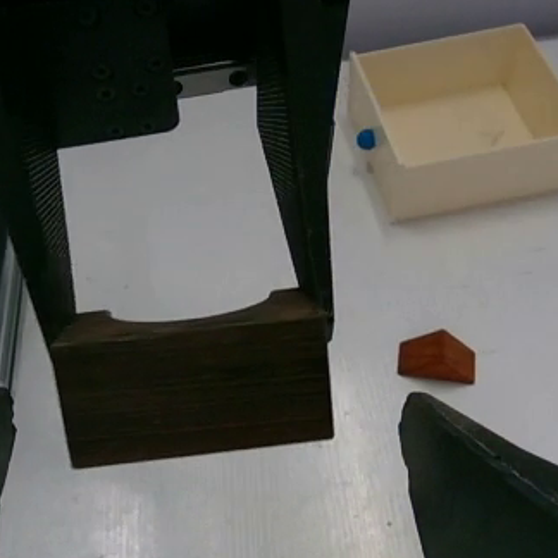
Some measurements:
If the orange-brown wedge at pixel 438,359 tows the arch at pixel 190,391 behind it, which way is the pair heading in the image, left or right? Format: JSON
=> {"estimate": "right"}
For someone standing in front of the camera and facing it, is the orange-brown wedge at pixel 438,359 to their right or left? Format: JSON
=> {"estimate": "left"}
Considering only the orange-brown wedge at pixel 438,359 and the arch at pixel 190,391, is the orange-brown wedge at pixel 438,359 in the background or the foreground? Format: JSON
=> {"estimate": "the background"}
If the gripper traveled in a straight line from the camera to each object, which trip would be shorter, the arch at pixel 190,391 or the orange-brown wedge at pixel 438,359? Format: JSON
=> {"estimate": "the arch"}
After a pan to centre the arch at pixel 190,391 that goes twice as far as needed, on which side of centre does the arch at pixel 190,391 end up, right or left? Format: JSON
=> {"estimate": "right"}
